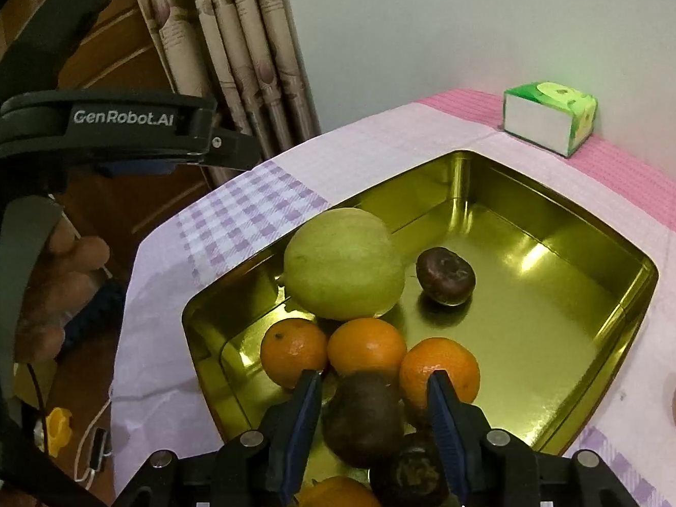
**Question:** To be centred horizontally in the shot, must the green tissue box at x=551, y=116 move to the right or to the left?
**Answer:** left

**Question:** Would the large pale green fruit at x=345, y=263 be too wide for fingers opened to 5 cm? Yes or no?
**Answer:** Yes.

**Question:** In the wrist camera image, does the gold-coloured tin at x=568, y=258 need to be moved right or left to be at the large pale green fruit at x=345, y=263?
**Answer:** left

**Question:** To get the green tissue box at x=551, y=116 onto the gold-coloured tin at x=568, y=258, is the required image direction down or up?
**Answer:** down

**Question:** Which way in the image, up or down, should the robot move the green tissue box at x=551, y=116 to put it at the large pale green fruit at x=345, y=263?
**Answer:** down

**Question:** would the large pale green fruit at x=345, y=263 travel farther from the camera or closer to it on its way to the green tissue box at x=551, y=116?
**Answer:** farther

